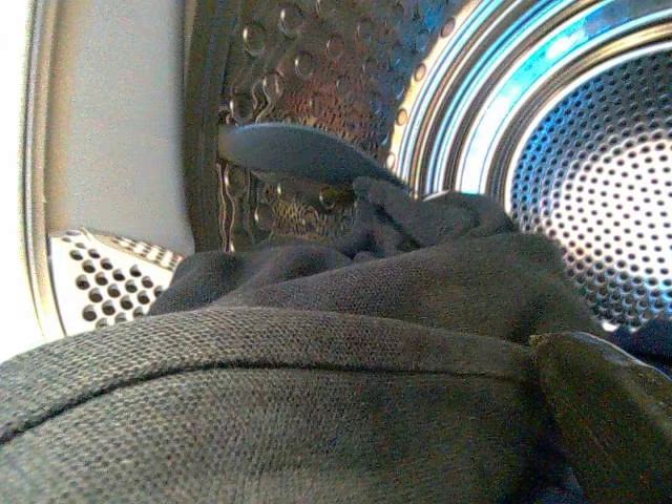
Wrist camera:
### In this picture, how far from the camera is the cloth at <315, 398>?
0.061 m

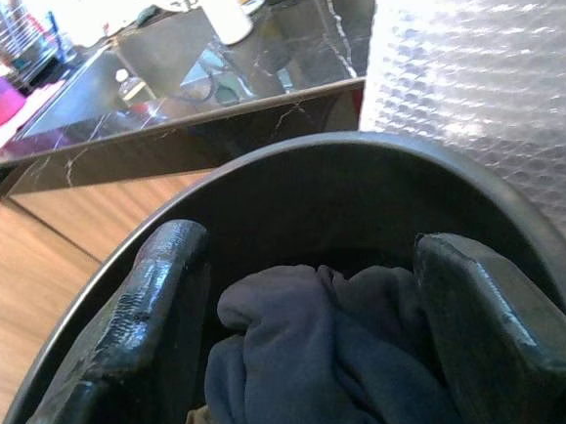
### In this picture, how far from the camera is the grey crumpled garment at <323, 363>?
0.183 m

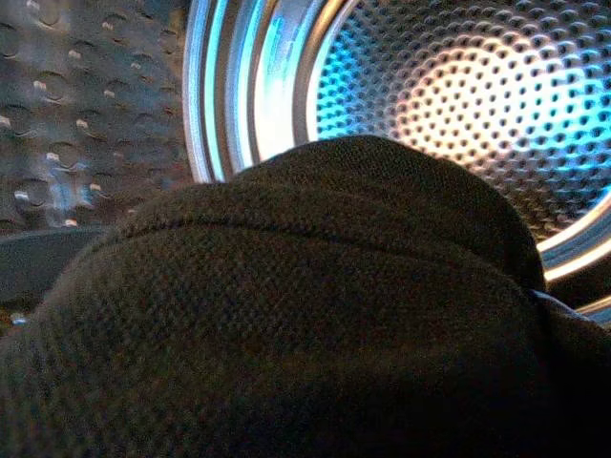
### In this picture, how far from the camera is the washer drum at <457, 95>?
0.407 m

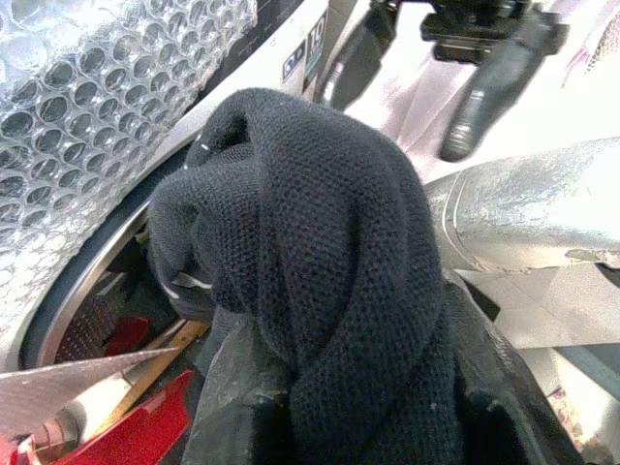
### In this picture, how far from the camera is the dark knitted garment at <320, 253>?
0.057 m

